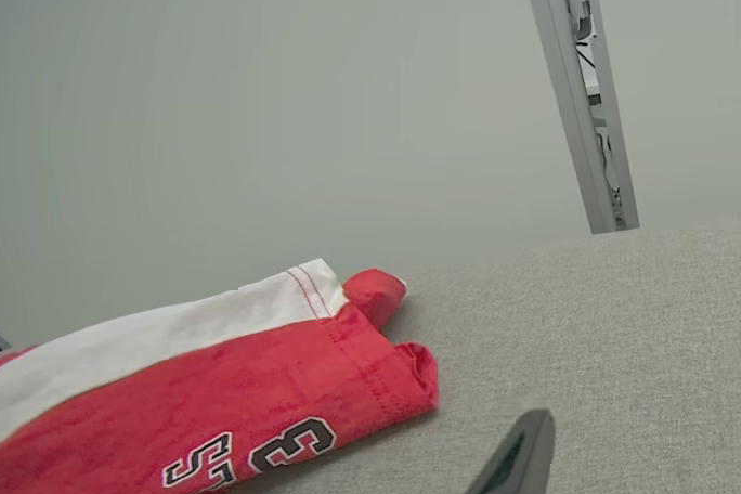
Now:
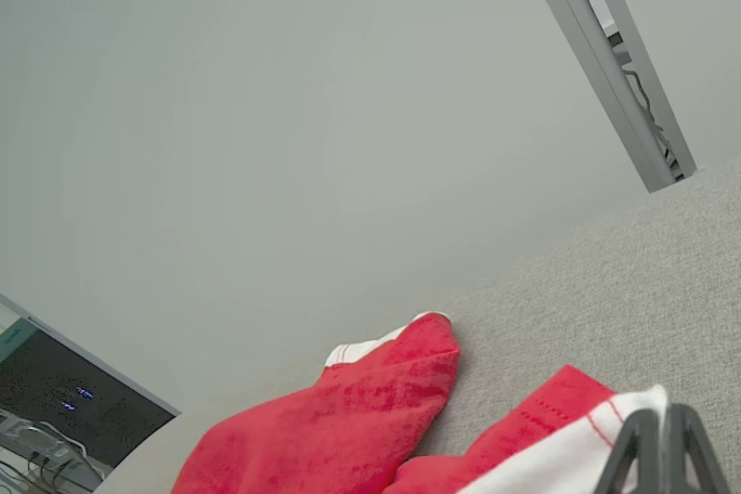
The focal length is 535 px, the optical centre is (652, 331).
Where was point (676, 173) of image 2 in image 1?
[621, 225]
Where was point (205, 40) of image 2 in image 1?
out of view
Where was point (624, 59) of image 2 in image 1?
[599, 121]
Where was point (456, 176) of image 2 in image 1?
[412, 174]
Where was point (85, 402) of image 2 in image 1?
out of view
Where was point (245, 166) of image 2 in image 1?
[192, 106]
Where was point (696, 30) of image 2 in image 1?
[665, 113]
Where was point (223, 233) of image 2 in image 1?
[139, 165]
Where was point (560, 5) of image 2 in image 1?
[554, 55]
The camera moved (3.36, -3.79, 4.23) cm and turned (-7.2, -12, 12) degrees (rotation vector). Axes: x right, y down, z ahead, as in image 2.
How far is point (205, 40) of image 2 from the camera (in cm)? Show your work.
In image 1: out of view, so can't triangulate
Depth by eye ~ 51.6 cm
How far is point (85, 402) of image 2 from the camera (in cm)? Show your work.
In image 1: out of view, so can't triangulate
Depth by eye ~ 121.6 cm
